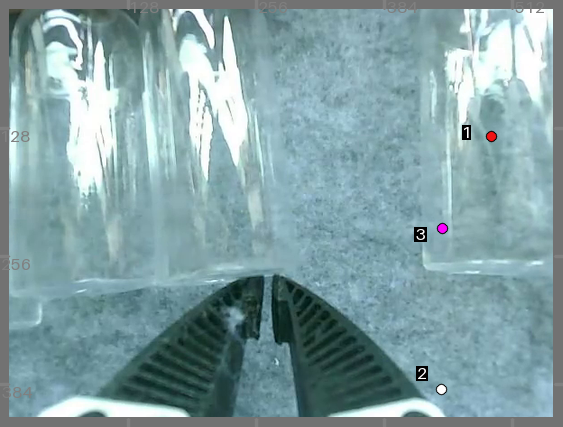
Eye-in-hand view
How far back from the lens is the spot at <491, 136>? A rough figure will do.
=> 0.14 m
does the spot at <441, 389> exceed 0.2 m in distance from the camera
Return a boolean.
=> false
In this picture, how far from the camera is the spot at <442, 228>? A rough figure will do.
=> 0.13 m
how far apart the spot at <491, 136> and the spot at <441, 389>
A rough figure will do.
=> 0.09 m
